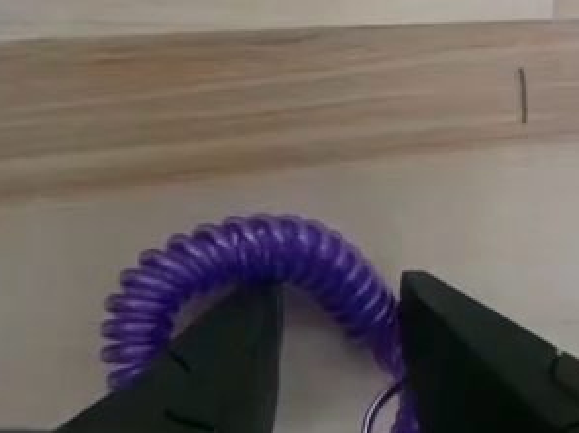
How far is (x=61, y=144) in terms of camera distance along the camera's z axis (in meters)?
0.098

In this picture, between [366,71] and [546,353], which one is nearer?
[546,353]

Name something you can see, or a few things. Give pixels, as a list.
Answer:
- purple coil ring (263, 245)

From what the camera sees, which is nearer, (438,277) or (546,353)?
(546,353)

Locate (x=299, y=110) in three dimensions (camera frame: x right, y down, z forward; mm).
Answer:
(2, -17, 103)

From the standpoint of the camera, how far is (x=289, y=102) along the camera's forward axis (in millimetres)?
102

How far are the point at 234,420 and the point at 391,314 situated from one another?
0.161 feet

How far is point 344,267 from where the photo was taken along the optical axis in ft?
0.339

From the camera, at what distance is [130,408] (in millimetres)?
62

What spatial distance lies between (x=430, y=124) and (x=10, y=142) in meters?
0.068

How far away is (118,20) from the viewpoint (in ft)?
0.311

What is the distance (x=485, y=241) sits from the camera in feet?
0.375

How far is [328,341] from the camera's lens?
113 mm

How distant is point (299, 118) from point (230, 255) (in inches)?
0.98

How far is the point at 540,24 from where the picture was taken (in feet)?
0.350

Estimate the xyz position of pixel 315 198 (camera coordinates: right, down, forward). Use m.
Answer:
(0.004, -0.003, 0.107)
